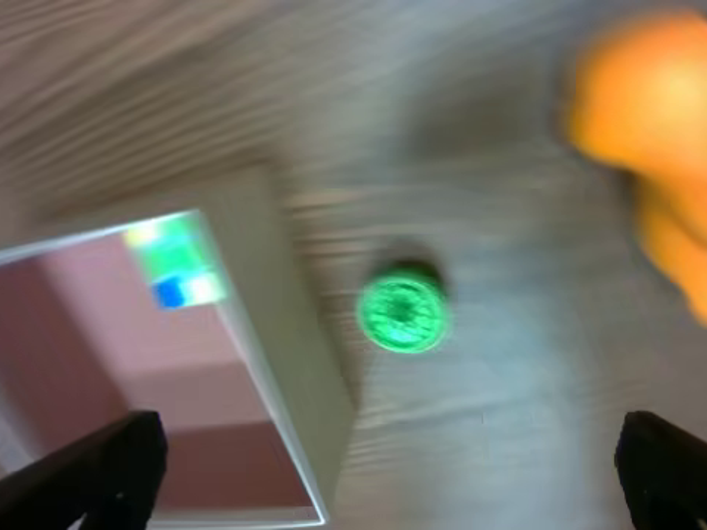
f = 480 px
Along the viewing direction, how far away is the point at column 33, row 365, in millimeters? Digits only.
338
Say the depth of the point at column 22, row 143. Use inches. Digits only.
12.7
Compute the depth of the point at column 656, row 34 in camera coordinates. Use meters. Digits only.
0.170
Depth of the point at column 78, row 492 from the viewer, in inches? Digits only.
2.9
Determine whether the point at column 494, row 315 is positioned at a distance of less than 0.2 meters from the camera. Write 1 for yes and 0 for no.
0
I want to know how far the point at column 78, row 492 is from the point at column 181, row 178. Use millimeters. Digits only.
256
